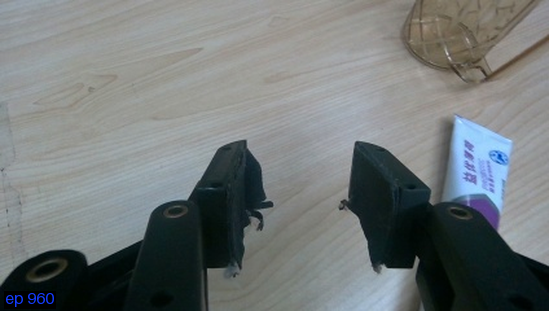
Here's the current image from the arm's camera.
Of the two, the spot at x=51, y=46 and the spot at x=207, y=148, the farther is the spot at x=51, y=46.
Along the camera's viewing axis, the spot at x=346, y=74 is 23.2cm out.
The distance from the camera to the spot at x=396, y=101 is 22.3cm.
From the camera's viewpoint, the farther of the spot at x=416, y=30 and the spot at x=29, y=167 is the spot at x=416, y=30.
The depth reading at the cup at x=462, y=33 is 21.5cm.
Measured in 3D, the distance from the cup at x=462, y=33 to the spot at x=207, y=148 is 21.3cm.
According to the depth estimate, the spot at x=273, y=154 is 20.1cm from the camera.
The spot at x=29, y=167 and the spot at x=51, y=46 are 11.1cm apart.
